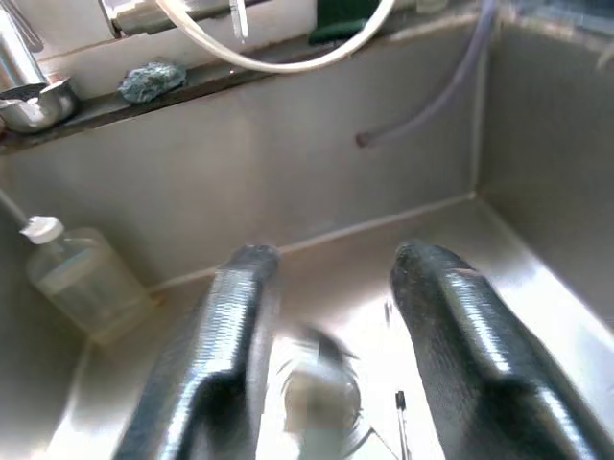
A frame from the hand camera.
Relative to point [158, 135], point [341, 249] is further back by 98 millimeters.
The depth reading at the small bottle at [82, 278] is 400 millimeters.
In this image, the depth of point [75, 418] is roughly 390 millimeters.
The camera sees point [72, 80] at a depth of 395 millimeters.
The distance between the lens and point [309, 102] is 394 millimeters.
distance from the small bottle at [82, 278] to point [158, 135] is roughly 172 millimeters
